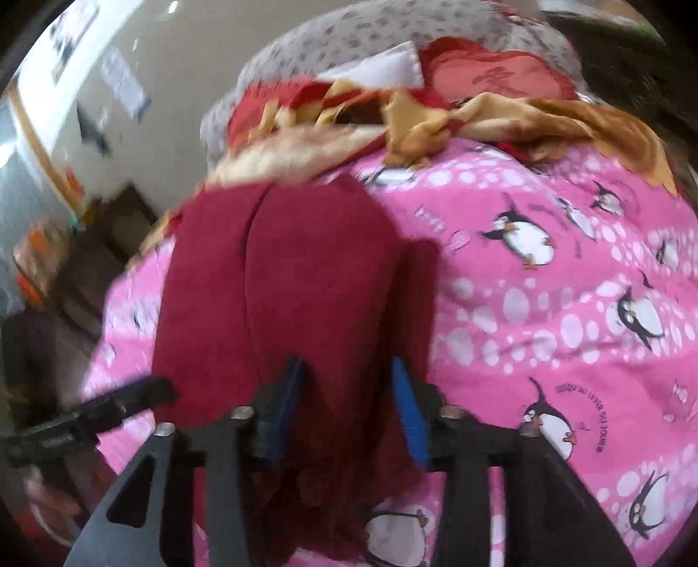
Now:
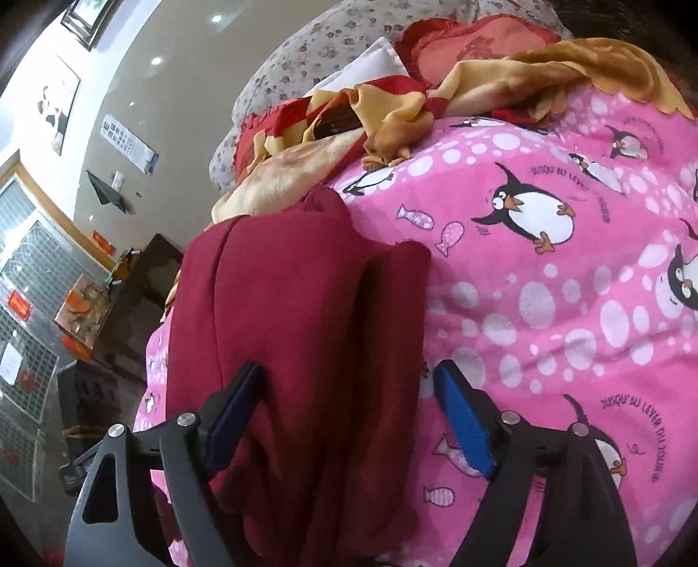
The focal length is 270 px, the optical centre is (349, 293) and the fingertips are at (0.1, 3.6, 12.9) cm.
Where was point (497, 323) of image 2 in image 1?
[484, 314]
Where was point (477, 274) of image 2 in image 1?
[475, 274]
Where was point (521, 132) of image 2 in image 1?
[525, 172]
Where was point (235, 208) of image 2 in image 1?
[247, 172]
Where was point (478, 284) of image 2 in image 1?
[474, 282]
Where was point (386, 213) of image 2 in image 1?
[406, 210]
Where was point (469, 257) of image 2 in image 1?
[470, 260]
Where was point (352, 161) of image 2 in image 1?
[369, 153]
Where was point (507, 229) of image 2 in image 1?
[504, 245]
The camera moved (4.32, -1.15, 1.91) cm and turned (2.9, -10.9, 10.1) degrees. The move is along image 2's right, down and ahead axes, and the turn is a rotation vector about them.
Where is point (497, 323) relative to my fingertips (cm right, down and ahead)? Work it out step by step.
Match in image 1: (484, 314)
Lens distortion: large, but it mostly cancels out here
Without the rotation = (484, 314) rotated by (-2.9, 10.9, -10.1) degrees = (559, 299)
Shift in x = 559 − 497 = 62 px
Pixels from centre = 559 − 349 = 210 px
Depth = (focal length × move right − pixels from centre × move ahead) ÷ shift = (270 × 4.32 − 210 × 1.91) ÷ 62 = (1166.4 − 401.1) ÷ 62 = 765.3 ÷ 62 = 12.3 cm
Right of the camera ≈ 7.6 cm
Down from the camera ≈ 1.6 cm
From the fingertips = (right, down, depth) − fingertips = (7.6, 1.6, 12.3) − (0.1, 3.6, 12.9) = (7.5, -2.0, -0.6) cm
Between the fingers? no
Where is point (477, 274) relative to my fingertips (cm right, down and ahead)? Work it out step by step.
Match in image 1: (475, 274)
Lens distortion: small
Without the rotation = (475, 274) rotated by (-2.9, 10.9, -10.1) degrees = (539, 257)
Shift in x = 539 − 477 = 62 px
Pixels from centre = 539 − 349 = 190 px
Depth = (focal length × move right − pixels from centre × move ahead) ÷ shift = (270 × 4.32 − 190 × 1.91) ÷ 62 = (1166.4 − 362.9) ÷ 62 = 803.5 ÷ 62 = 13.0 cm
Right of the camera ≈ 6.7 cm
Down from the camera ≈ -1.0 cm
From the fingertips = (right, down, depth) − fingertips = (6.7, -1.0, 13.0) − (0.1, 3.6, 12.9) = (6.6, -4.6, 0.1) cm
Between the fingers? no
